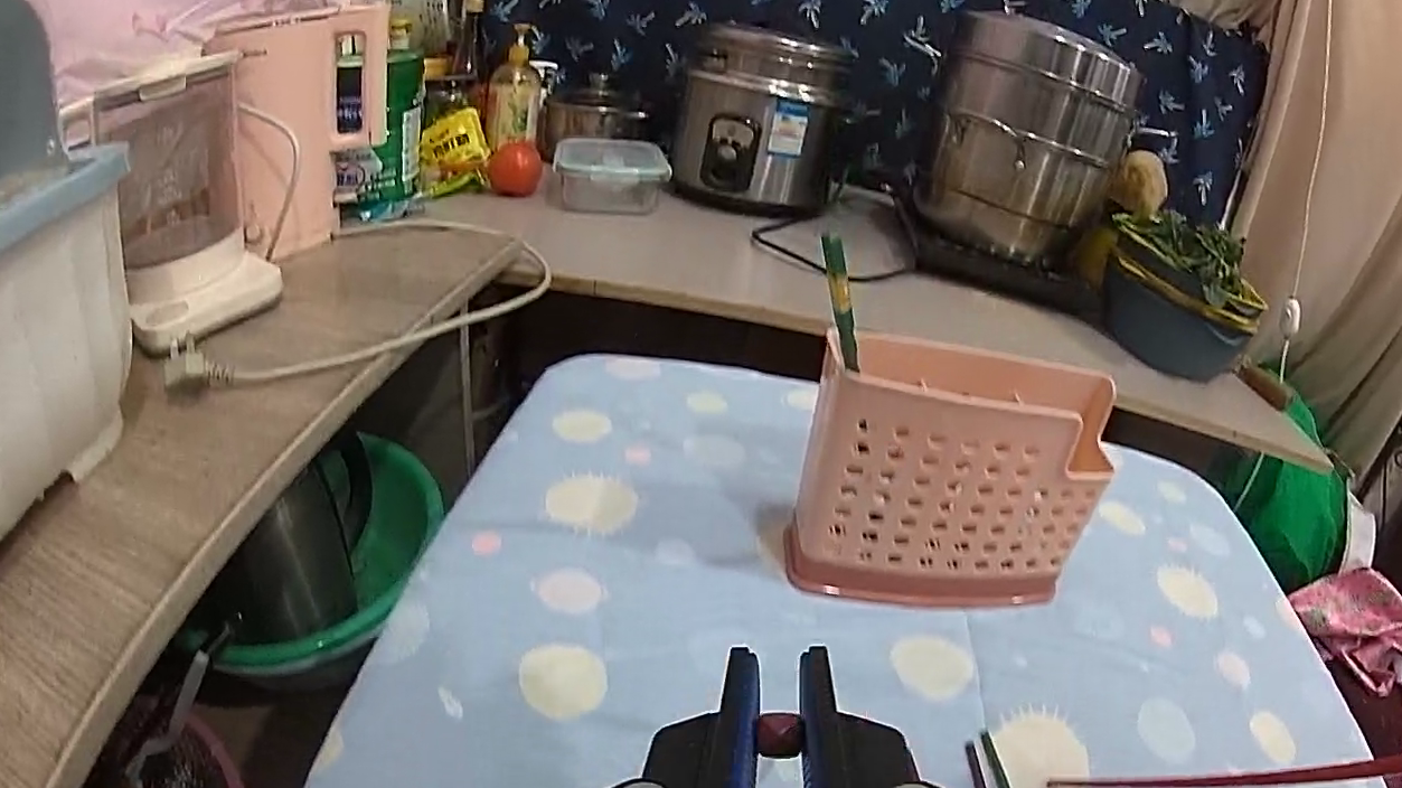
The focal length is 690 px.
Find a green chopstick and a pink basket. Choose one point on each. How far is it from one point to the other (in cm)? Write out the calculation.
Green chopstick: at (847, 324), depth ≈ 31.1 cm
Pink basket: at (953, 475), depth ≈ 36.0 cm
Gap in the image plane ≈ 9.2 cm
Depth gap = 36.0 - 31.1 = 4.9 cm
Total distance = sqrt(gap in the image plane^2 + depth gap^2) = sqrt(9.2^2 + 4.9^2) = 10.4 cm
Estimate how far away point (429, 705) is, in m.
0.294
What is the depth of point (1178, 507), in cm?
57.5
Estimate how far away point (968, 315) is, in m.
0.761
